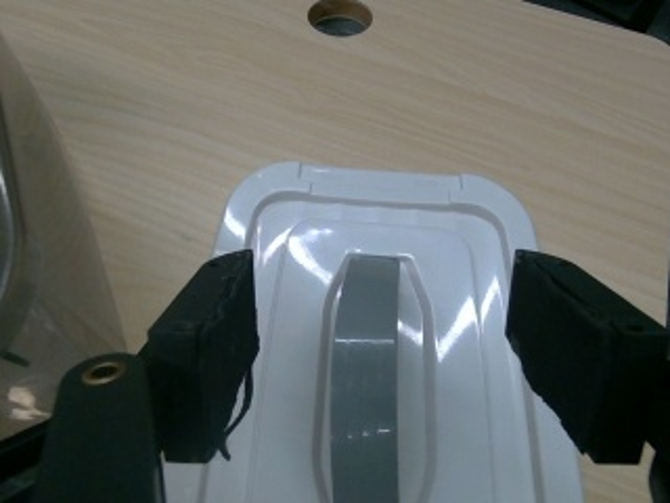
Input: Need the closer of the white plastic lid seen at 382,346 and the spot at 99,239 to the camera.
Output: white plastic lid seen at 382,346
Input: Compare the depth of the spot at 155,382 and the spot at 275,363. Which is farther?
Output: spot at 275,363
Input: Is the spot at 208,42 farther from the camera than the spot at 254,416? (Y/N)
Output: Y
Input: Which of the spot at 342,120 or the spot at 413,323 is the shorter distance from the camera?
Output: spot at 413,323
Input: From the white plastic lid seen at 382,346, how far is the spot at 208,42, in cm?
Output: 26.6
